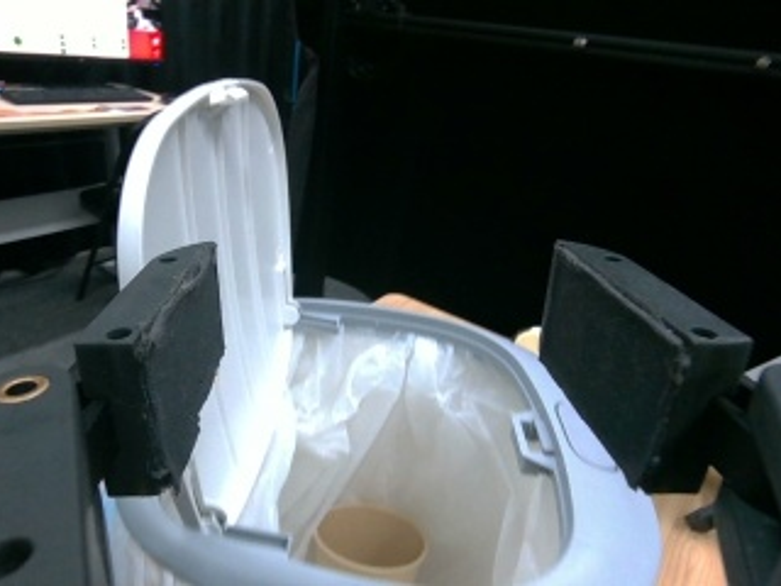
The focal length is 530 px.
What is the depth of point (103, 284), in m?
2.17
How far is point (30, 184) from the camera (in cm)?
197.0
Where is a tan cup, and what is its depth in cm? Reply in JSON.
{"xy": [372, 543], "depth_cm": 33.8}
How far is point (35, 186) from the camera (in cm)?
198.9
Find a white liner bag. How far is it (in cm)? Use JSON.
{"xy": [403, 413], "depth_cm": 31.2}
